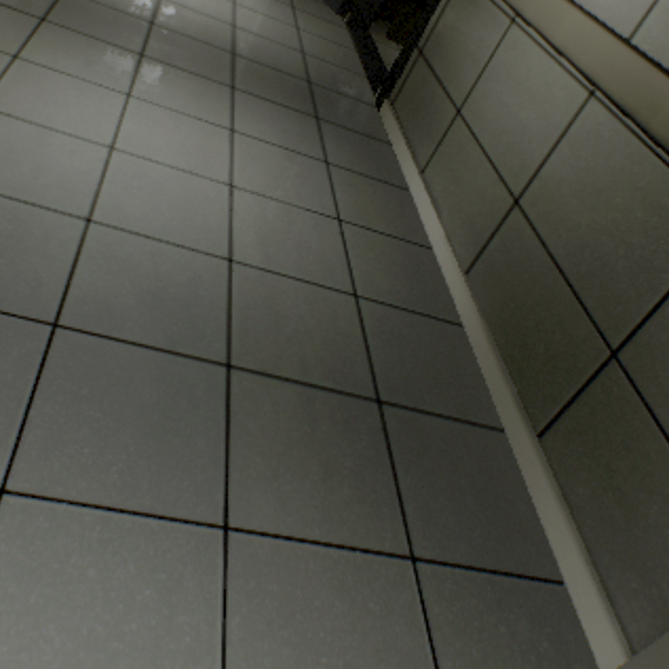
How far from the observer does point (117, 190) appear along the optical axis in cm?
237

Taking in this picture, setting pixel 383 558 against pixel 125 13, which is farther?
pixel 125 13

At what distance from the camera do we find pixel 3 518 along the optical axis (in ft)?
4.78

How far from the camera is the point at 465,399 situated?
2422mm

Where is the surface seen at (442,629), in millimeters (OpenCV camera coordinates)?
(246, 666, 1769)

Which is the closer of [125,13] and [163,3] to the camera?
[125,13]

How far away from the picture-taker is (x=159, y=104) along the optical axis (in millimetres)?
2953

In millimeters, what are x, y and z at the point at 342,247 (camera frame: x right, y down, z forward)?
(30, -373, 2769)

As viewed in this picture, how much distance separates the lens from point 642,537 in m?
1.86

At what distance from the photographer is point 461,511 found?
2.06m

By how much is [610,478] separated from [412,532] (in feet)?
1.85

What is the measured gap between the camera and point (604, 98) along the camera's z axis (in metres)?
2.25

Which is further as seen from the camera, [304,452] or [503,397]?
[503,397]

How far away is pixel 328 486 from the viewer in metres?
1.90

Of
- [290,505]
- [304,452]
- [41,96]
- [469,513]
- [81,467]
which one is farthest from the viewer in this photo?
[41,96]

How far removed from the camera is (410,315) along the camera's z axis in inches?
104

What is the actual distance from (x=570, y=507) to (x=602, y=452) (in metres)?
0.19

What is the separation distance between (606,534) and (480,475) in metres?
0.37

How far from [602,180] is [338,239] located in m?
1.06

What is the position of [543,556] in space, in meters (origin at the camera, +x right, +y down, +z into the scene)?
(0.58, 0.59, 2.08)

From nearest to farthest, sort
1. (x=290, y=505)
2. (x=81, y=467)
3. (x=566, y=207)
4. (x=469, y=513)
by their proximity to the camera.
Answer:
(x=81, y=467), (x=290, y=505), (x=469, y=513), (x=566, y=207)

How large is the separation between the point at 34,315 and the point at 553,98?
1992mm

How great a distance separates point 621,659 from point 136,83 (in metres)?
2.79
